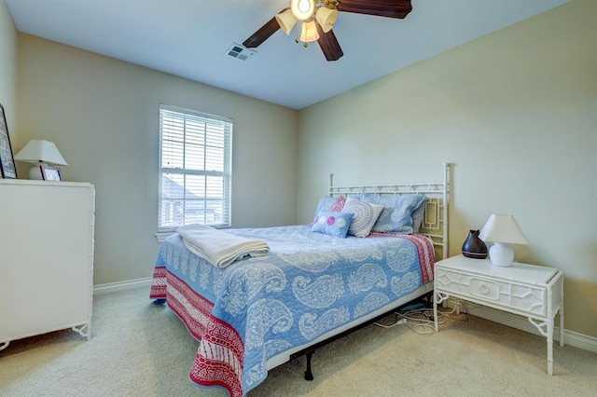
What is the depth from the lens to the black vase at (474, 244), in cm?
227.1
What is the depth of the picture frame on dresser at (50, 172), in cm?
236.5
